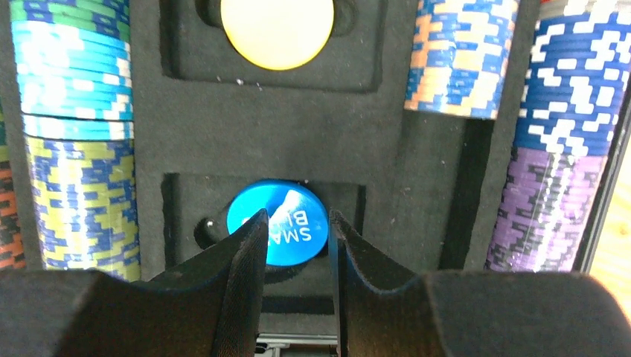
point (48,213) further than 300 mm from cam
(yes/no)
no
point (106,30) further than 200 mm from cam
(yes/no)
no
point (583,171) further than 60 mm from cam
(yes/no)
yes
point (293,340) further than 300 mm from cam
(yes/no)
no
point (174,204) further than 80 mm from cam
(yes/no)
yes
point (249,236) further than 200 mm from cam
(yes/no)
no
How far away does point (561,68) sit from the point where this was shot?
approximately 127 mm
